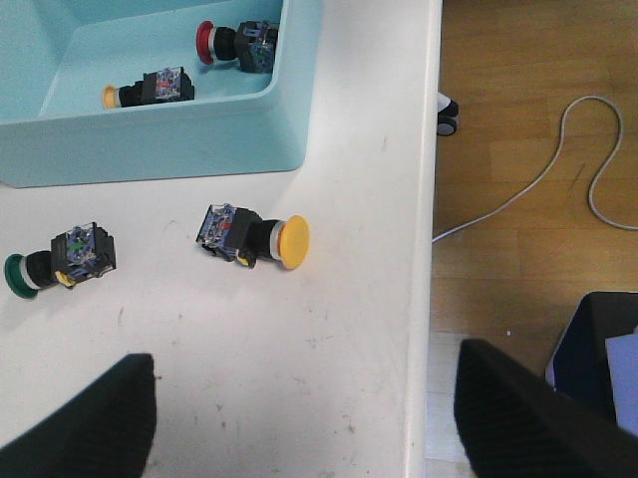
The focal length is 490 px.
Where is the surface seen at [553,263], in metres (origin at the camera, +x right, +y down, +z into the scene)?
(0.531, 0.100, 1.122)

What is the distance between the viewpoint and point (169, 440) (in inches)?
11.81

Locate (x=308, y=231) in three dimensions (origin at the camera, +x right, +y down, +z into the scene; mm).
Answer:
(-7, 8, 334)

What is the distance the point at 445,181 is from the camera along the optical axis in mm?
1259

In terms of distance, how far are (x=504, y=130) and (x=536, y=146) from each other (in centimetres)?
8.9

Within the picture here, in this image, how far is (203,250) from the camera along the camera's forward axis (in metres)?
0.36

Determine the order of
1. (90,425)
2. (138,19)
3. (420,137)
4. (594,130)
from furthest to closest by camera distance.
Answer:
(594,130) → (138,19) → (420,137) → (90,425)

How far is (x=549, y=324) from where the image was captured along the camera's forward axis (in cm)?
107.0

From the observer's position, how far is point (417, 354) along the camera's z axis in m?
0.29

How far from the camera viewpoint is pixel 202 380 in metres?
0.32

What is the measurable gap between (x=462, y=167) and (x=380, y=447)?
1.08 metres

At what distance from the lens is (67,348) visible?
1.157ft

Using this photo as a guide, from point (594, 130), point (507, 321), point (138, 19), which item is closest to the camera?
point (138, 19)

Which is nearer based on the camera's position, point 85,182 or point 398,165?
point 398,165

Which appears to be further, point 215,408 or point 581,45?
point 581,45

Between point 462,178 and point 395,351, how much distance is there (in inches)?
40.40

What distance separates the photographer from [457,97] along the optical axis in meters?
1.36

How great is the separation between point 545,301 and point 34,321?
101.8 centimetres

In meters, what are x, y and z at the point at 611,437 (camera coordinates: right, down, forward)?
(0.044, 0.033, 0.074)

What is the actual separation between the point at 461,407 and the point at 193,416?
23.9 cm

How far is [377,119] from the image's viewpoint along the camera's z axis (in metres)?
0.37

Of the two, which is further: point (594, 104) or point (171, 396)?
point (594, 104)

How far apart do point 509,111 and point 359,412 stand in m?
1.20
